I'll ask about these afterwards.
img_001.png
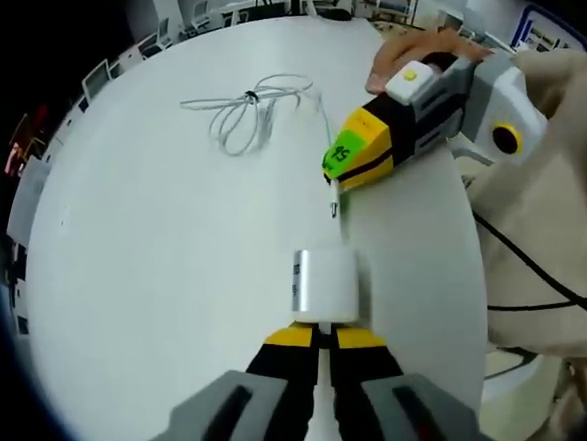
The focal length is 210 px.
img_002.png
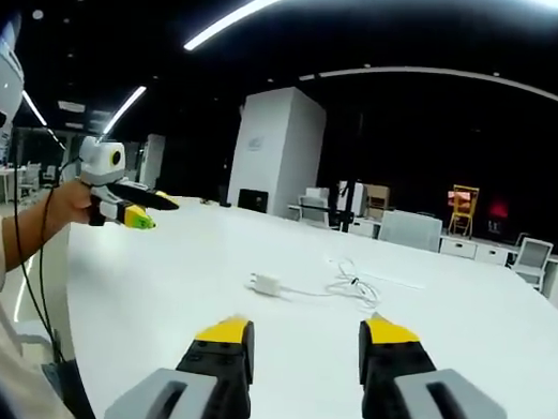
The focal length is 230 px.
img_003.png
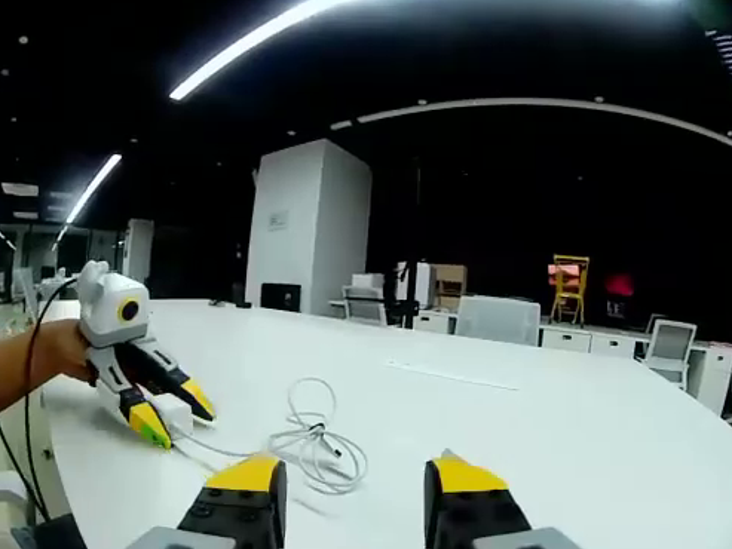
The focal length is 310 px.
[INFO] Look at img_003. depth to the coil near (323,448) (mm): 260
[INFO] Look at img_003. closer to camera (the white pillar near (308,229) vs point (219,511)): point (219,511)
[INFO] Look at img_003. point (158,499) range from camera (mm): 136
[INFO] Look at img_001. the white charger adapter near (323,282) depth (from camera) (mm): 96
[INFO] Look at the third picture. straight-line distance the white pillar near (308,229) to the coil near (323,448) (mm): 2844
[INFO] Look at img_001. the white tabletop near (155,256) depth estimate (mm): 159
